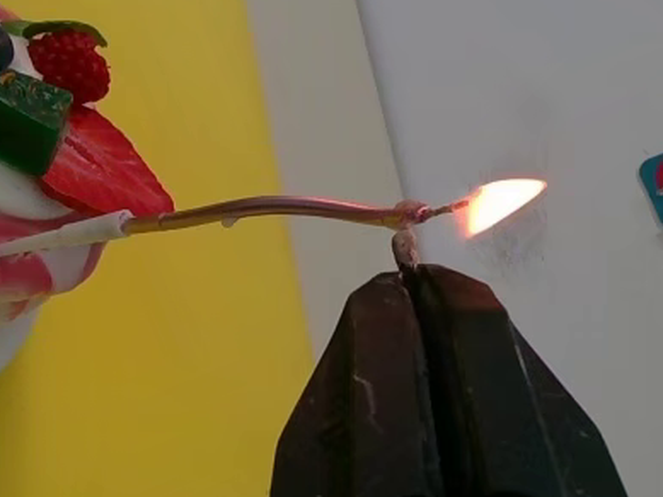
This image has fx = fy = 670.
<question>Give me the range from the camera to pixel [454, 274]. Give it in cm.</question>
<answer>8.8 cm.</answer>
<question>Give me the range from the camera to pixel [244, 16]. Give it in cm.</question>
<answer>49.2 cm.</answer>
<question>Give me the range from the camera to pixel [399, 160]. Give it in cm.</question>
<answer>76.5 cm.</answer>
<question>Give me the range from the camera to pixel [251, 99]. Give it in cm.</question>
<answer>46.1 cm.</answer>
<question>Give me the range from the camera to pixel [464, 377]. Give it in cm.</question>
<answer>6.9 cm.</answer>
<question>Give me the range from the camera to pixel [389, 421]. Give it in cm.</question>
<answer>6.5 cm.</answer>
